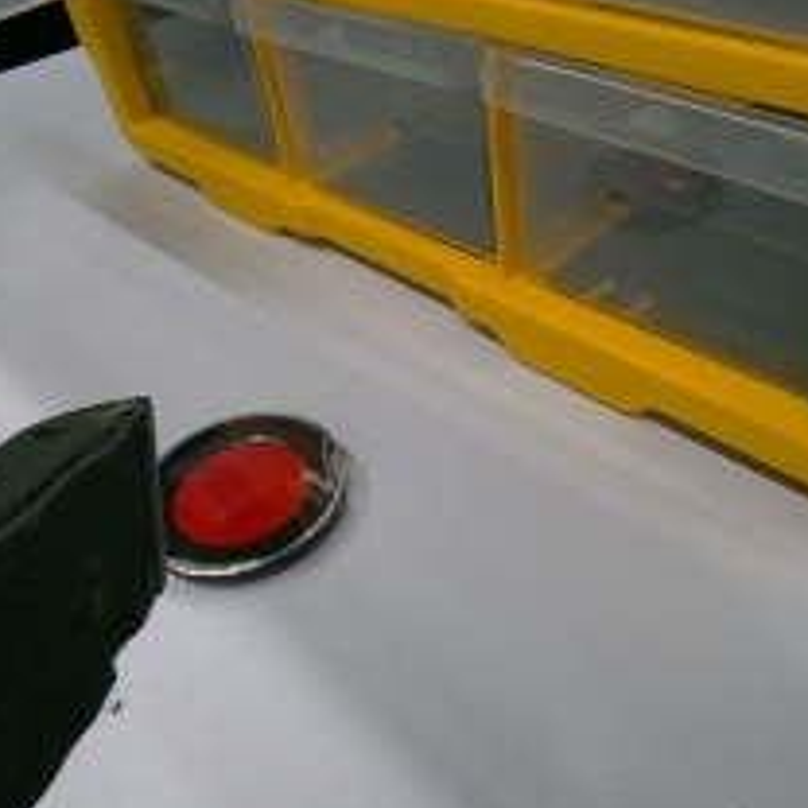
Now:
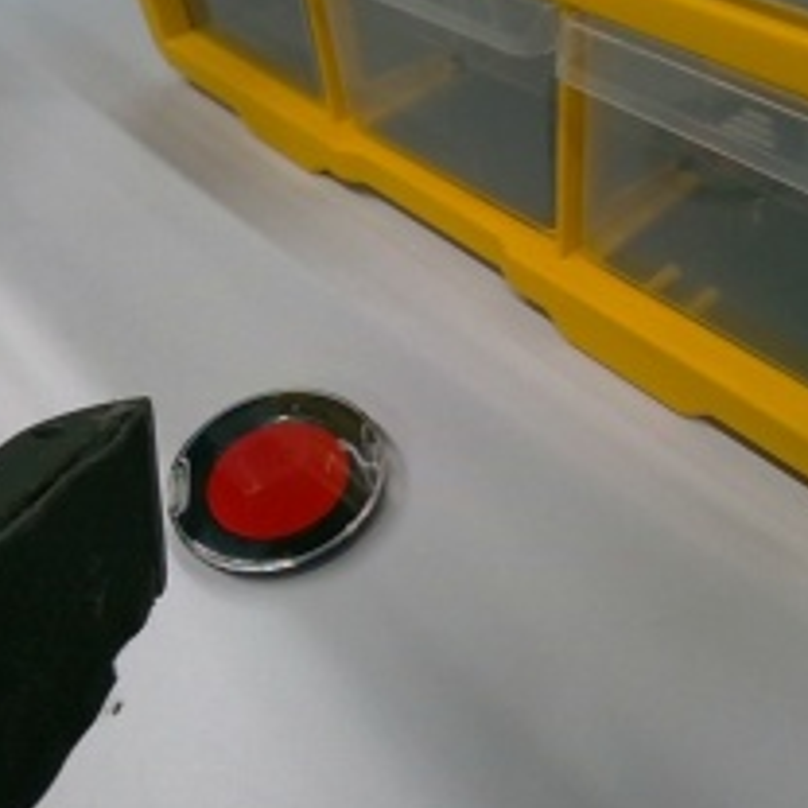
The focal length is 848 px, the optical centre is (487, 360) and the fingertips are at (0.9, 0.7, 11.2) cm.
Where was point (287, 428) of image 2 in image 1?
[251, 447]
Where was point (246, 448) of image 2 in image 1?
[212, 467]
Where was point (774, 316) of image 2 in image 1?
[701, 309]
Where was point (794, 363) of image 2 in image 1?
[723, 351]
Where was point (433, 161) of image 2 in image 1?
[383, 209]
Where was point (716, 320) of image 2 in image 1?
[652, 321]
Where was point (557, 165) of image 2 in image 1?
[493, 193]
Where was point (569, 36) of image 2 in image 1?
[492, 65]
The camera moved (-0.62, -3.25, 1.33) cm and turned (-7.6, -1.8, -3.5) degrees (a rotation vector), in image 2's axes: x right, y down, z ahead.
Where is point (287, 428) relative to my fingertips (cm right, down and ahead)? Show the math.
Match in image 1: (251, 447)
Lens distortion: small
With the camera's turn undone = (251, 447) rotated by (7.6, 1.8, 3.5) degrees = (279, 320)
Disparity in y = 320 - 428 = -108 px
Pixels from centre = 320 - 360 = -40 px
Depth = (focal length × move down - pixels from centre × move ahead) / disparity = (848 × (-3.25) - (-40) × 1.33) / (-108) = (-2756 - (-53.2)) / (-108) = -2702.8 / (-108) = 25.0 cm
Right of the camera = (x - centre x) × depth / focal length = (287 - 487) × 25.0 / 848 = -5.9 cm
Down from the camera = (y - centre y) × depth / focal length = (428 - 360) × 25.0 / 848 = 2.0 cm
From the fingertips = (right, down, depth) - fingertips = (-5.9, 2.0, 25.0) - (0.9, 0.7, 11.2) = (-6.8, 1.3, 13.8) cm
If I closed now, would that point be between the fingertips? no
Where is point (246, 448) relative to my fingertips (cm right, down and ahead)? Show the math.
Match in image 1: (212, 467)
Lens distortion: small
With the camera's turn undone = (212, 467) rotated by (7.6, 1.8, 3.5) degrees = (240, 338)
Disparity in y = 338 - 448 = -110 px
Pixels from centre = 338 - 360 = -22 px
Depth = (focal length × move down - pixels from centre × move ahead) / disparity = (848 × (-3.25) - (-22) × 1.33) / (-110) = (-2756 - (-29.26)) / (-110) = -2726.74 / (-110) = 24.8 cm
Right of the camera = (x - centre x) × depth / focal length = (246 - 487) × 24.8 / 848 = -7.0 cm
Down from the camera = (y - centre y) × depth / focal length = (448 - 360) × 24.8 / 848 = 2.6 cm
From the fingertips = (right, down, depth) - fingertips = (-7.0, 2.6, 24.8) - (0.9, 0.7, 11.2) = (-7.9, 1.9, 13.6) cm
If I closed now, would that point be between the fingertips? no
